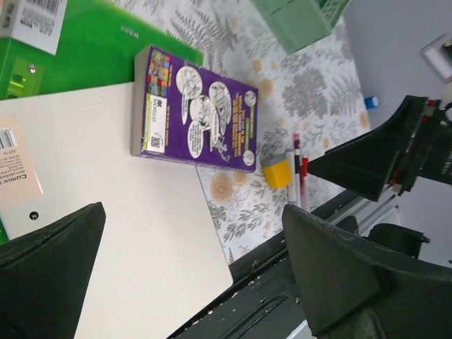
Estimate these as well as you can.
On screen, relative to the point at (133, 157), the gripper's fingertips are lower.
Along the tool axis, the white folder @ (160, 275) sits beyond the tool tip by 59 millimetres.
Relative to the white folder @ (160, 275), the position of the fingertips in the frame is higher.
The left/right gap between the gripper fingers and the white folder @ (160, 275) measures 41 millimetres left.
